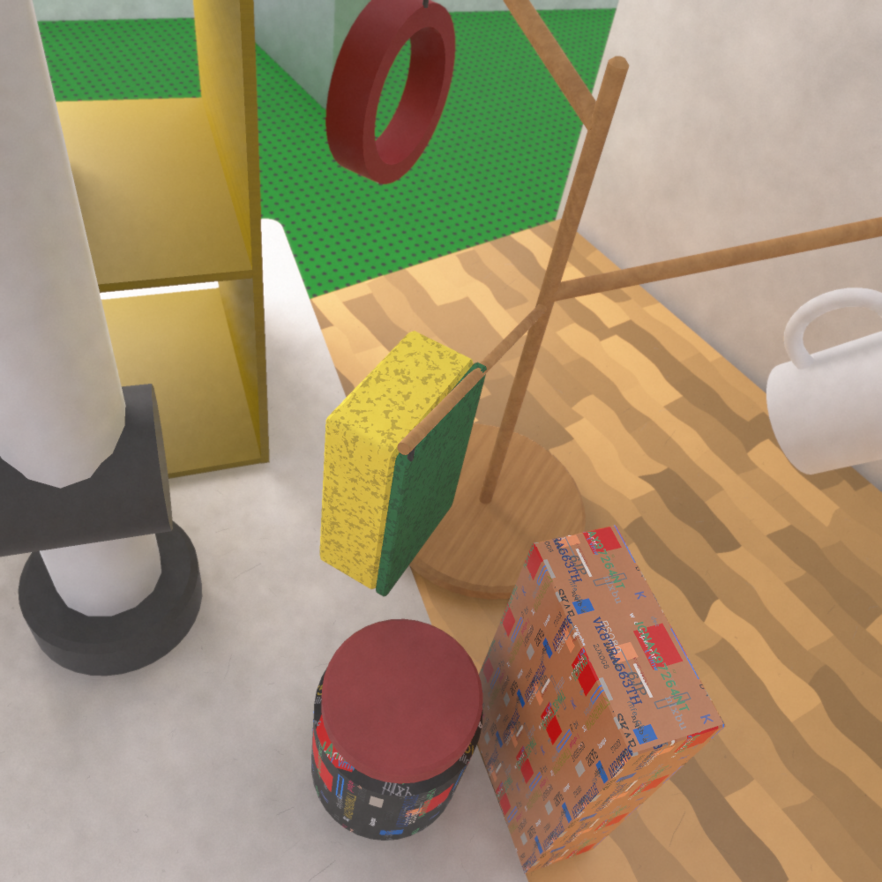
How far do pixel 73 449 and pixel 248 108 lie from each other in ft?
0.554

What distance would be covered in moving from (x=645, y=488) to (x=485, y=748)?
0.781ft

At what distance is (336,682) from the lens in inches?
14.29

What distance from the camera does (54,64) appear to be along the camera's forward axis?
2.290 m

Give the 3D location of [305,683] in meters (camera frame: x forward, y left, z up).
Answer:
(0.462, 0.077, -0.139)

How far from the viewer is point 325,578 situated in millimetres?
508

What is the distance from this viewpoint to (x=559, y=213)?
814mm

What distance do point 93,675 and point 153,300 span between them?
0.311 m

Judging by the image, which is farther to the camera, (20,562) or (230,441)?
(230,441)

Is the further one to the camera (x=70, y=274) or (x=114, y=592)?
(x=114, y=592)

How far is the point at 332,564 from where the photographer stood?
0.393 meters

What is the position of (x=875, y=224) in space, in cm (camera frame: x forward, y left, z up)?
(38.3, -20.6, 10.3)

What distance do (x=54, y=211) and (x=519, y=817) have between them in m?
0.343

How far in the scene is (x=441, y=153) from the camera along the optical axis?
7.452ft

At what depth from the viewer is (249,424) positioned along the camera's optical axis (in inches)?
22.50

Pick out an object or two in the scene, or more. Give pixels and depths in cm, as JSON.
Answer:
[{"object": "box", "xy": [585, 698], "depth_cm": 31.1}]

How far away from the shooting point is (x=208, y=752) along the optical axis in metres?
0.431

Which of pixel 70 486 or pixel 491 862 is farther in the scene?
pixel 491 862
